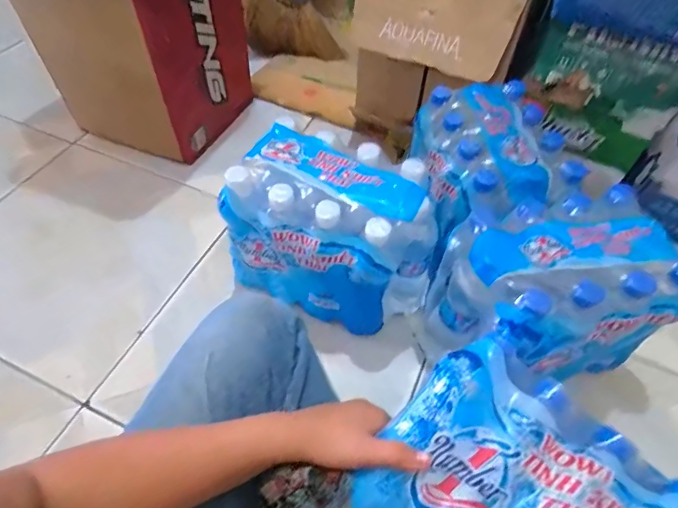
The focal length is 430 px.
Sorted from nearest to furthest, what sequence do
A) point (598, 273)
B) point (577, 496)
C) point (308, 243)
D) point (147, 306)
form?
point (577, 496) → point (598, 273) → point (308, 243) → point (147, 306)

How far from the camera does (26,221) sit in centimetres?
74.4

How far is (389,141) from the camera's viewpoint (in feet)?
3.101

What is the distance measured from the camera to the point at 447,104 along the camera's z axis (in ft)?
2.168

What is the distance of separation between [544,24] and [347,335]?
57.4 centimetres

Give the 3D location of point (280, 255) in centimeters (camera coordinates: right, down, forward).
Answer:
(-7.9, 0.2, 58.5)

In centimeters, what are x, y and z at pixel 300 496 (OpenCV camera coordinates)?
(-3.4, 21.3, 38.0)

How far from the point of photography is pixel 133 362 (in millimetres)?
622

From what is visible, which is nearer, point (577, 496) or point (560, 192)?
point (577, 496)

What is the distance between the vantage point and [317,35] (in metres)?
1.161

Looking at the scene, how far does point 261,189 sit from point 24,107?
0.959 meters

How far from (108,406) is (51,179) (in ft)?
1.630

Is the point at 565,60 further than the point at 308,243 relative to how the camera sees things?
Yes

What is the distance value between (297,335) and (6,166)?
802 millimetres

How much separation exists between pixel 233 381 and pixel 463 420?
243mm

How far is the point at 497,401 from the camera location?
39.1 centimetres

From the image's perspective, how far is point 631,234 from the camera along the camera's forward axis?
517 mm

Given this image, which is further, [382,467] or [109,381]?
[109,381]

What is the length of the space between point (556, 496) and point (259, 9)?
110.3 cm

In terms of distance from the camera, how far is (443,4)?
0.685 metres

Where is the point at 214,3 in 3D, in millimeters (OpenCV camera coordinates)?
(-218, -439, 758)

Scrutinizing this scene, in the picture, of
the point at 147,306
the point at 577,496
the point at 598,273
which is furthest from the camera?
the point at 147,306

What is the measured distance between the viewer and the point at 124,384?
0.604 metres
